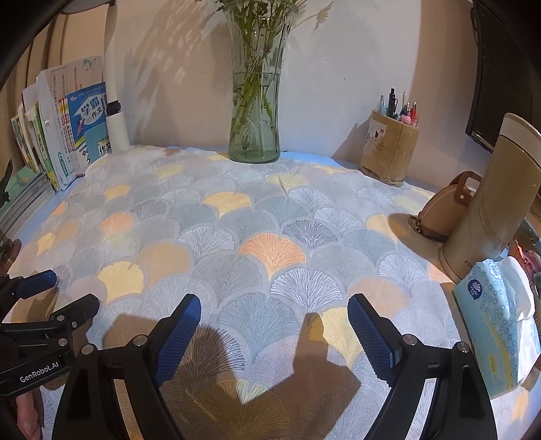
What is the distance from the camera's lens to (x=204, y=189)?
0.847ft

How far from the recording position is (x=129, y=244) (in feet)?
0.590

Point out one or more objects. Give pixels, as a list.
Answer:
- tissue pack [490,325]

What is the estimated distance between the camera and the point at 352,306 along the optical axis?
0.101 m

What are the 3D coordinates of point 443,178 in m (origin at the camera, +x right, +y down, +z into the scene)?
(0.412, -0.145, 0.360)

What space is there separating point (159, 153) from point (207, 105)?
13.9 cm

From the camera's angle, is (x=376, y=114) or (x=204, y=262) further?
(x=376, y=114)

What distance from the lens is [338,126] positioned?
34.8cm

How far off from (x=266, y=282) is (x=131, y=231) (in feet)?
0.532

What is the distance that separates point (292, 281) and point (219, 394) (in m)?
0.103

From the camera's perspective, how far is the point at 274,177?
11.30 inches

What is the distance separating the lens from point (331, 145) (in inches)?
14.90

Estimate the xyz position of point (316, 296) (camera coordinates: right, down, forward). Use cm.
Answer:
(3.4, 4.5, 15.6)

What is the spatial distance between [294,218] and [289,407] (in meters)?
0.179

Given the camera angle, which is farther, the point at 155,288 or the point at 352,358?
the point at 155,288

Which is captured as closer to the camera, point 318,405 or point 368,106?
point 318,405

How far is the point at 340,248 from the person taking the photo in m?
0.195

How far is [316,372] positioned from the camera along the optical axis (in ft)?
0.371
